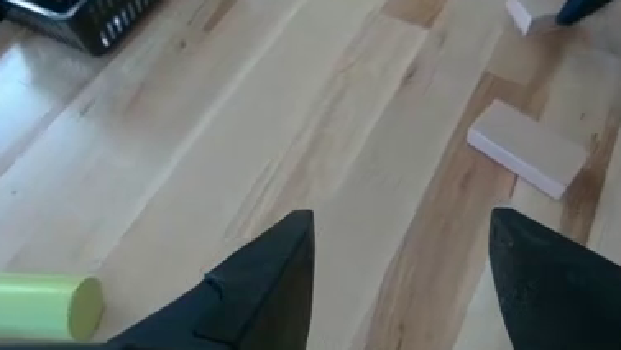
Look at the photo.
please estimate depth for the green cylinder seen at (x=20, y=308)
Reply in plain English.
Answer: Measured from the camera, the green cylinder seen at (x=20, y=308) is 25.7 cm away.
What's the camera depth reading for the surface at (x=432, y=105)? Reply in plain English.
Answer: The depth at the surface at (x=432, y=105) is 32.3 cm.
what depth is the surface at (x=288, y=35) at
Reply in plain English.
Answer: Along the camera's viewing axis, the surface at (x=288, y=35) is 36.2 cm out.
